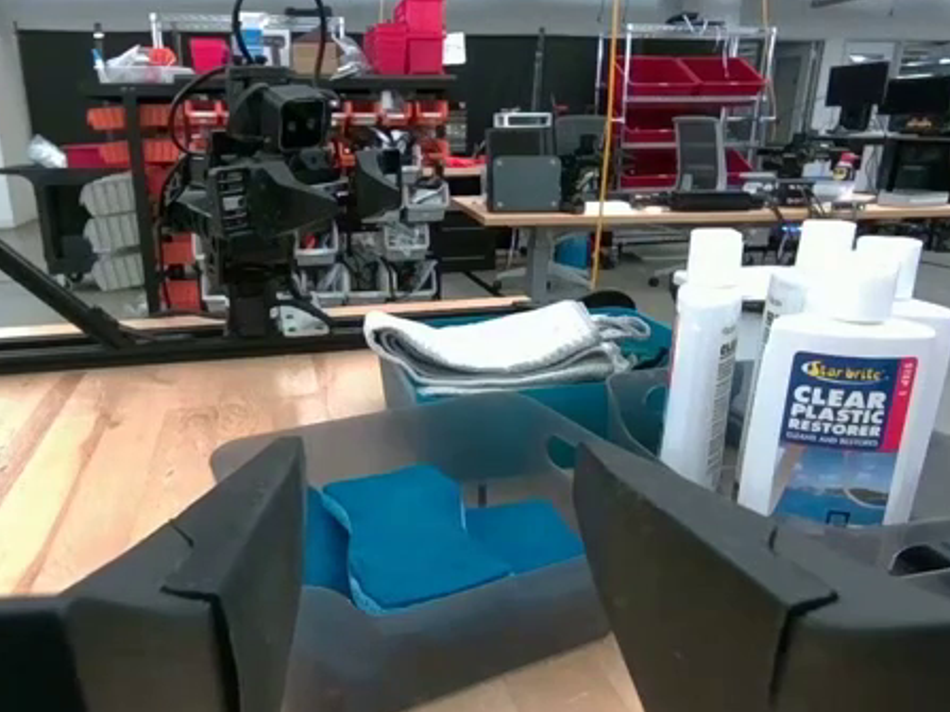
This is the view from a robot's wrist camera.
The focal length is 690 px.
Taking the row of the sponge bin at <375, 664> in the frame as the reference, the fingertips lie above it.
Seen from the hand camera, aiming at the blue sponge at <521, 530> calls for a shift down.
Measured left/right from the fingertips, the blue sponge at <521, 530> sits 5.9 cm right.
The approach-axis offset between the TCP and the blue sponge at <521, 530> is 20.7 cm.
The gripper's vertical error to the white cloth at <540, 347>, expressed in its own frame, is 12.5 cm down.
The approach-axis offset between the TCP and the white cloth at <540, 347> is 39.5 cm.
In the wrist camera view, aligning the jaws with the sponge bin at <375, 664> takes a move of 1.5 cm left and 15.8 cm down.
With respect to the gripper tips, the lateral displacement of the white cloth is 10.6 cm right.
